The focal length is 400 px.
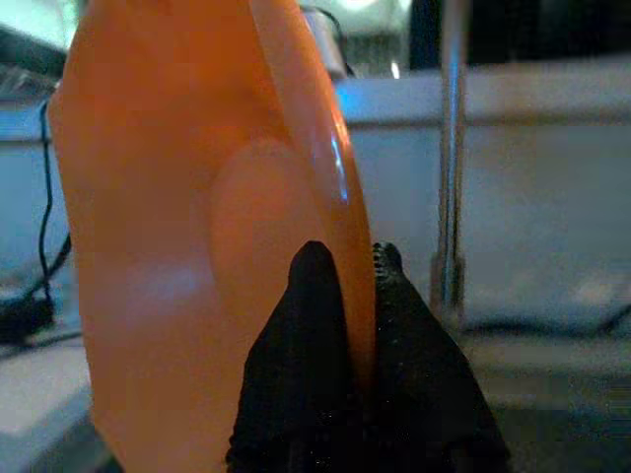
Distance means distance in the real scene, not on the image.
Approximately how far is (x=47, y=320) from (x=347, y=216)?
46.4 cm

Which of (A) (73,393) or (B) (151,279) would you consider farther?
(A) (73,393)

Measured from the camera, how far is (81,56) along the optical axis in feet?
0.54

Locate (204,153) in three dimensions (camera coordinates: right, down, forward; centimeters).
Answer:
(-5.1, -3.7, 18.5)

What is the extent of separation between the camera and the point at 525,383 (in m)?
0.30

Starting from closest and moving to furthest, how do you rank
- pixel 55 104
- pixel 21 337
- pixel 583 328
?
pixel 55 104, pixel 583 328, pixel 21 337

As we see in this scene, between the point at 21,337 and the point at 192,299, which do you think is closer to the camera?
the point at 192,299

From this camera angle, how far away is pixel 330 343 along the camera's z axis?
60 mm

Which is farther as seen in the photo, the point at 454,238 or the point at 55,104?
the point at 454,238

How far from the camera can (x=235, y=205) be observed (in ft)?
0.59

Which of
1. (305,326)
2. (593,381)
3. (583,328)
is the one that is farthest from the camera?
(583,328)

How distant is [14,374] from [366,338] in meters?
0.43

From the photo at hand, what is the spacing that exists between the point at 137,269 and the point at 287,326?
0.17m

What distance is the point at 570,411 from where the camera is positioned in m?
0.29

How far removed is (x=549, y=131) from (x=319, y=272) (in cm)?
35.4

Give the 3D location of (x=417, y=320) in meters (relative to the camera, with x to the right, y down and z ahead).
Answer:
(0.017, 0.015, 0.064)

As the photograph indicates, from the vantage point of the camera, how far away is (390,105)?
350 millimetres

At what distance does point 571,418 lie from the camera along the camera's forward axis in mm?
291

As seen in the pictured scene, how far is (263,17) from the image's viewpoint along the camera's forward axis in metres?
0.07

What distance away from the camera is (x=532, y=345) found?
328 millimetres

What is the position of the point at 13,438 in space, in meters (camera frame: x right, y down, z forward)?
(-0.214, 0.148, 0.278)

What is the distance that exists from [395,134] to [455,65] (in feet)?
0.27

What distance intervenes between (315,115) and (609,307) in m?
0.41
